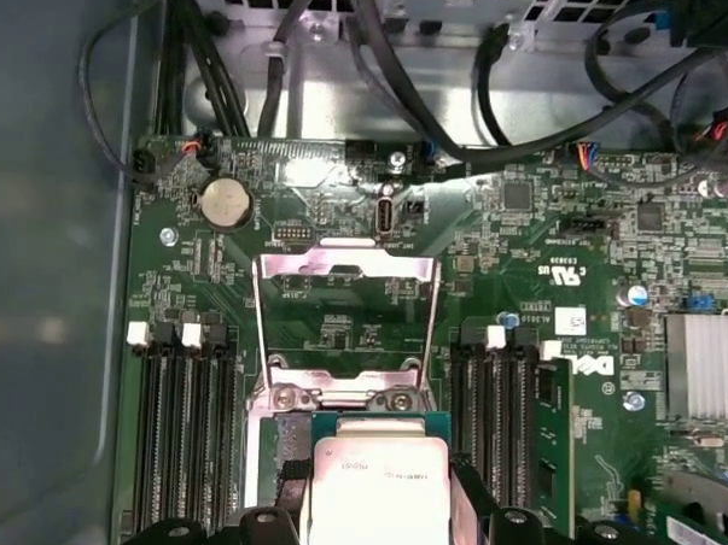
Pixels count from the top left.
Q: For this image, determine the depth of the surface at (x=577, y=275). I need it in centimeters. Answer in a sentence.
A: The camera sees the surface at (x=577, y=275) at a depth of 20.4 cm.
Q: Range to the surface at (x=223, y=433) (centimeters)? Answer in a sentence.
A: Seen from the camera, the surface at (x=223, y=433) lies at a depth of 18.8 cm.
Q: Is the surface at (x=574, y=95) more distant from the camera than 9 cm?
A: yes
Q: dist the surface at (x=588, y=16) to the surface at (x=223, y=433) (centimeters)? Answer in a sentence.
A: Taking depth into account, the surface at (x=588, y=16) and the surface at (x=223, y=433) are 24.0 cm apart.
